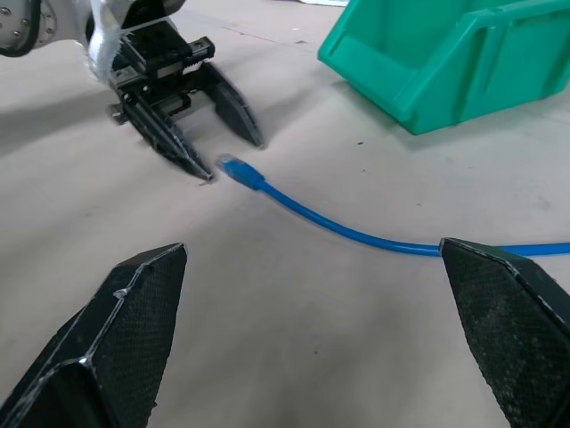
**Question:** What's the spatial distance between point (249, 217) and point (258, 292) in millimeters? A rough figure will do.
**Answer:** Looks like 50 mm.

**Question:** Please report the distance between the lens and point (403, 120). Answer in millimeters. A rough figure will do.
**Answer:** The camera is 226 mm from point (403, 120).

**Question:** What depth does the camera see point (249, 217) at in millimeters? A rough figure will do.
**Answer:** I'd say 192 mm.

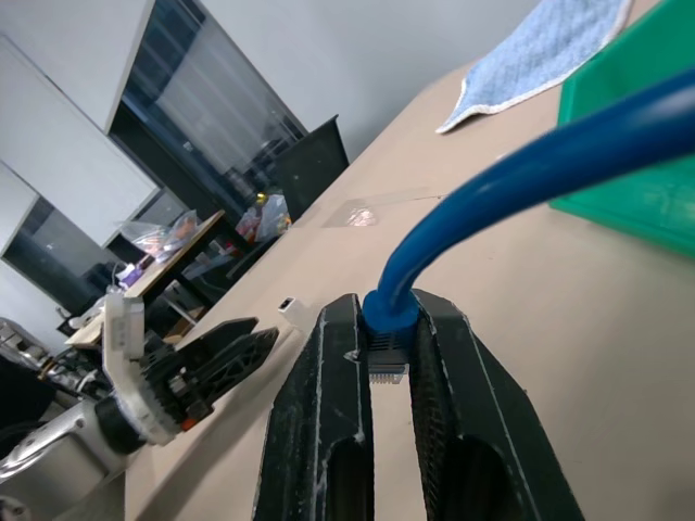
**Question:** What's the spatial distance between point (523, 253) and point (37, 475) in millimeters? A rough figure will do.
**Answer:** Looks like 344 mm.

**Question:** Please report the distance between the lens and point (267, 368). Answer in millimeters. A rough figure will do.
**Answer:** The camera is 368 mm from point (267, 368).

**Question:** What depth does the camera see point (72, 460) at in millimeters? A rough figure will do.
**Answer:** I'd say 293 mm.

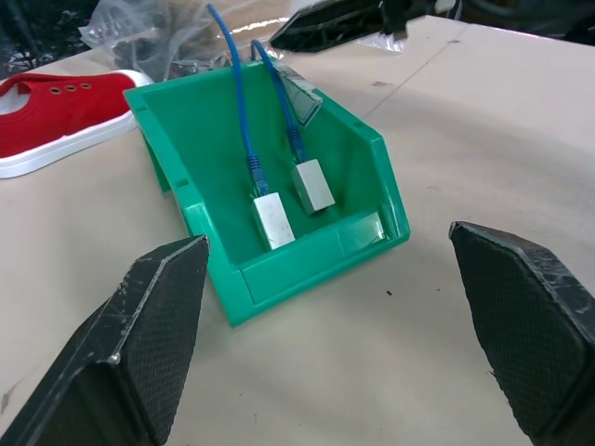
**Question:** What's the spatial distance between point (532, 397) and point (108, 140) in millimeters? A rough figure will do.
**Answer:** Looks like 400 mm.

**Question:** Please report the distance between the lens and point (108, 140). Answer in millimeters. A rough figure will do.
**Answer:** The camera is 369 mm from point (108, 140).

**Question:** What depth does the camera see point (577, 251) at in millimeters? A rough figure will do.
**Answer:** I'd say 245 mm.

